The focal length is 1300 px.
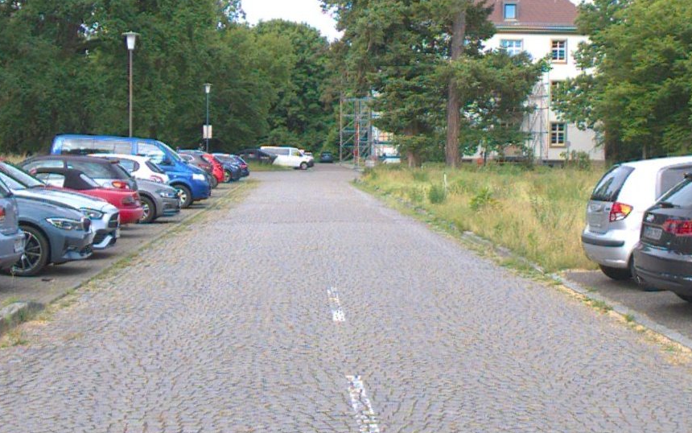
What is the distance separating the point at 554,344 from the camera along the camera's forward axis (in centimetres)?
1107

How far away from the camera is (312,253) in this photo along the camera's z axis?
67.3ft

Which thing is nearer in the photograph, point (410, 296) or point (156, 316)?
point (156, 316)

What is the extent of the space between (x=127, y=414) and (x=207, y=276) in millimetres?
8673

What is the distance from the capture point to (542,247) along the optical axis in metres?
20.1

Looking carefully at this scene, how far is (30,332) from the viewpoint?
11738 millimetres

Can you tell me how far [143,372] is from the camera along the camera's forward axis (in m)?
9.48

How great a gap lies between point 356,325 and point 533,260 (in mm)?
7932

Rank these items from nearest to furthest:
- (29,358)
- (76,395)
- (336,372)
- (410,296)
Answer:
(76,395)
(336,372)
(29,358)
(410,296)

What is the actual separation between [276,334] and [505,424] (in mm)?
4040

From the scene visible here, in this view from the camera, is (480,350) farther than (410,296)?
No

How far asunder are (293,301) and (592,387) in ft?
17.8

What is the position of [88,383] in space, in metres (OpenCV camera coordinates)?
(-1.79, 1.11, 9.10)

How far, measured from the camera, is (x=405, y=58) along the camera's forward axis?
79185 mm

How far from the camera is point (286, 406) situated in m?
8.10

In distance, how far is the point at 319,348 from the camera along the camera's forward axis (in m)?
10.7

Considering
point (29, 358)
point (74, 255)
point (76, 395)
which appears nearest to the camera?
point (76, 395)

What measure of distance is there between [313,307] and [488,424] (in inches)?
234

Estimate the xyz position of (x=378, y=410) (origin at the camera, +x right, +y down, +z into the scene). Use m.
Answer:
(0.20, 1.12, 8.00)

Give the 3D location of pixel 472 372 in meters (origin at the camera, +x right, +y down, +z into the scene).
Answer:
(0.91, 1.06, 9.40)

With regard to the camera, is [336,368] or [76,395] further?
[336,368]

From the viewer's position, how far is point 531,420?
25.5 feet

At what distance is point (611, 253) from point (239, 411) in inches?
328
